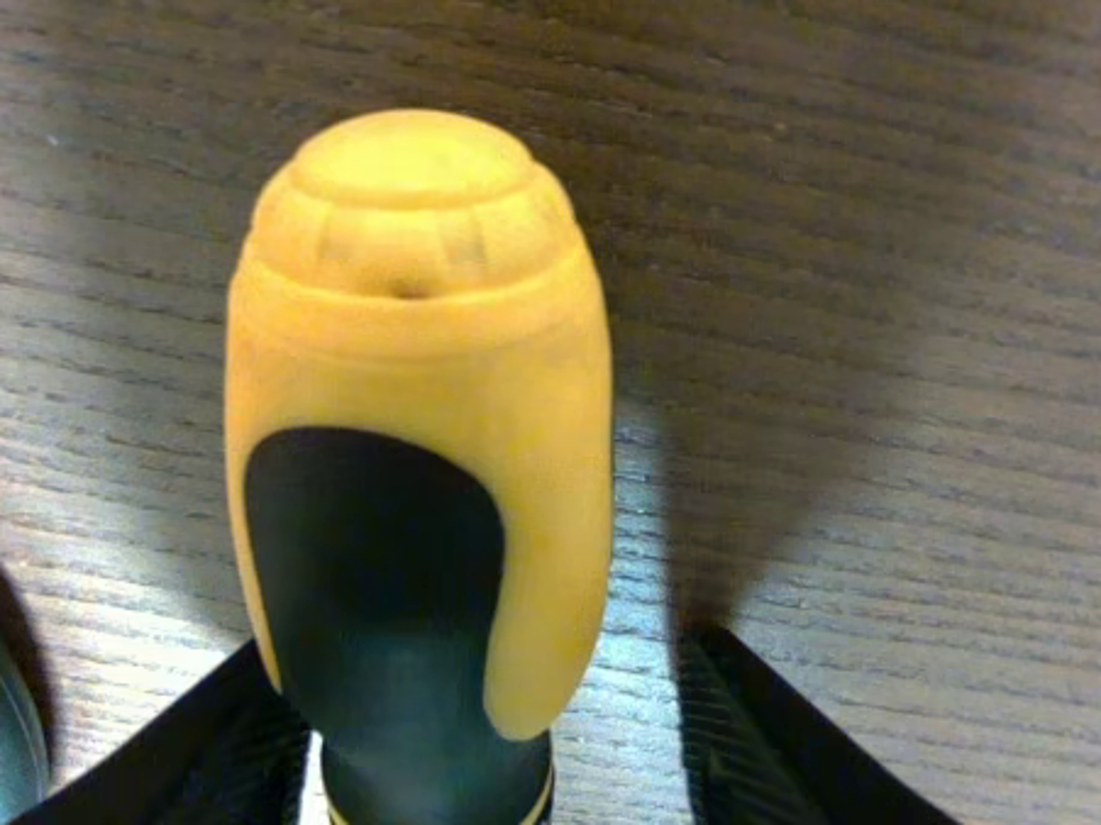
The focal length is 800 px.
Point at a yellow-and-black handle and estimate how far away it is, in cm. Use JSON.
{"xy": [416, 374], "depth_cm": 4.6}
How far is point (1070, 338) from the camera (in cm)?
7.5
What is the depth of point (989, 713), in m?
0.098
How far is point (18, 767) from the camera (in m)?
0.092
